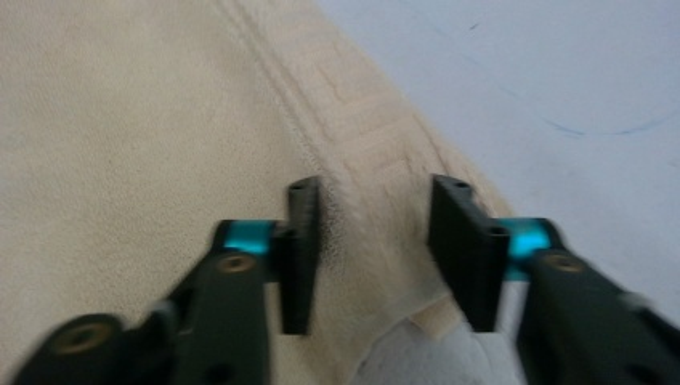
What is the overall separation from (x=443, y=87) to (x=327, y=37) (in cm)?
5.4

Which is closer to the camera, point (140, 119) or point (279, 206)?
point (279, 206)

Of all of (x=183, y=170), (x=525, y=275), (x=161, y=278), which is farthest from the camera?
(x=183, y=170)

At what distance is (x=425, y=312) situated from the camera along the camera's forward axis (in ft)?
0.324

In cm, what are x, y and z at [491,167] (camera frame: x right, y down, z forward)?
(5.5, -0.9, 12.5)

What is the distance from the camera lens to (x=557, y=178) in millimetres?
122

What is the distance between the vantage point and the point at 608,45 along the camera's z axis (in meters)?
0.137

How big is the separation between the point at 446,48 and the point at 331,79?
0.162 feet

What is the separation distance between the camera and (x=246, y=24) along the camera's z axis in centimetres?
15.5

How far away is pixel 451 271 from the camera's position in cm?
8.9

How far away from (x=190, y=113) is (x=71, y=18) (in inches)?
3.61

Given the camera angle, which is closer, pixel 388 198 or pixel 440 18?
pixel 388 198

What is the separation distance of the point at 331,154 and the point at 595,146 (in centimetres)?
9.5

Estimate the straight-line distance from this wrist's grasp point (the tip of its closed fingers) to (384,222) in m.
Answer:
0.006

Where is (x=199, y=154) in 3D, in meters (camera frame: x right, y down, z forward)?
(-0.055, -0.015, 0.138)

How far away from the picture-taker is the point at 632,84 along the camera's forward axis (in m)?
0.131

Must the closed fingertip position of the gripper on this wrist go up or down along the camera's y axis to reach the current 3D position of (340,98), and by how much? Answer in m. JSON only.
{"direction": "up", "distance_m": 0.043}

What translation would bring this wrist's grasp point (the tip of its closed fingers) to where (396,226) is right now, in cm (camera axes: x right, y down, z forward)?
(1.0, 0.5, 0.1)

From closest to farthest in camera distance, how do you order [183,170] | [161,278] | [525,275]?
[525,275] → [161,278] → [183,170]

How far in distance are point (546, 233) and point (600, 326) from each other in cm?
2.5

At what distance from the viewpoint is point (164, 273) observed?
4.28 inches

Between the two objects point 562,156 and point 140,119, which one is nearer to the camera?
point 562,156

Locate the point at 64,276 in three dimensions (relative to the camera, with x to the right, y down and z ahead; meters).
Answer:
(-0.099, 0.031, 0.125)

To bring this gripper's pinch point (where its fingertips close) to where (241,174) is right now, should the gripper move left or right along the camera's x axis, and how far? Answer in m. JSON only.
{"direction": "left", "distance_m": 0.046}

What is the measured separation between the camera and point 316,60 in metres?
0.145

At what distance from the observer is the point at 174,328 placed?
6.0 cm
